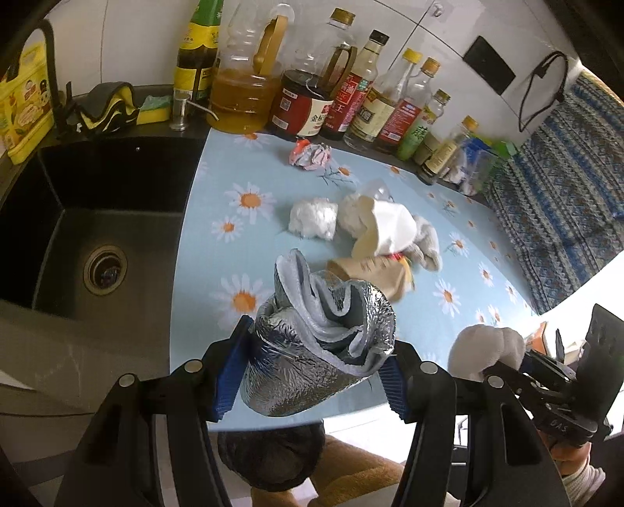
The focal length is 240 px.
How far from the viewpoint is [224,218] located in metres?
0.27

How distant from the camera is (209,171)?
0.958 feet

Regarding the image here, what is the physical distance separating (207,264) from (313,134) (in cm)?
30.7

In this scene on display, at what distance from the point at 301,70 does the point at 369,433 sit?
1.40 m

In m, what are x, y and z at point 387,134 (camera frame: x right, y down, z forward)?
(0.161, -0.273, 0.451)

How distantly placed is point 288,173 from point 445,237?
0.32 meters

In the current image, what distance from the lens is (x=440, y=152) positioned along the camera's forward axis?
43.9 cm

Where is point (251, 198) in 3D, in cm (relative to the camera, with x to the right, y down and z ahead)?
(-7.9, -8.0, 29.6)

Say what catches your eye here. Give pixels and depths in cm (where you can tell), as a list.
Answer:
- black-lined trash bin (272, 456): 47.4 cm
- patterned blue curtain (554, 203)
- black sink (90, 218)
- crumpled silver foil bag (312, 350): 7.6 cm

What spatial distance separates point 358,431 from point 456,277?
1.00 meters

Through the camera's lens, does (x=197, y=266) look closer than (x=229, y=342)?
No

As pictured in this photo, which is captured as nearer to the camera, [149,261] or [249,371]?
[249,371]

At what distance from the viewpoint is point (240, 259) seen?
24.9cm

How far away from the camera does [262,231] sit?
0.28 metres

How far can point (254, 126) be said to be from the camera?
363 mm

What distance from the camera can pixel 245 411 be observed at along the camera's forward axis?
0.18 m

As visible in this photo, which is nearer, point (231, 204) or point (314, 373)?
point (314, 373)

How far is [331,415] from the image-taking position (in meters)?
0.20
